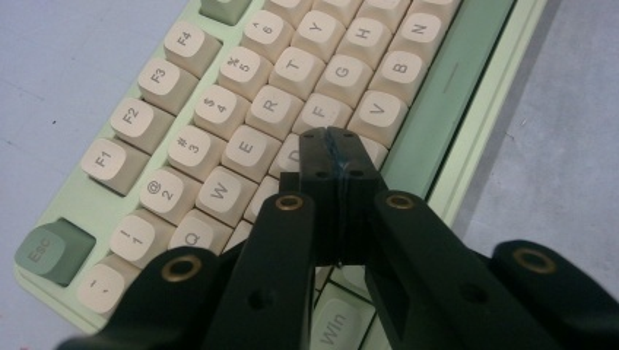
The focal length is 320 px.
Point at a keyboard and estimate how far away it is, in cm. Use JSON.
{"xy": [307, 95], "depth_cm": 12.4}
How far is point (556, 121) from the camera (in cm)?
13.1
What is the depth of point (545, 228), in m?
0.120
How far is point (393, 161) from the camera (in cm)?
10.9
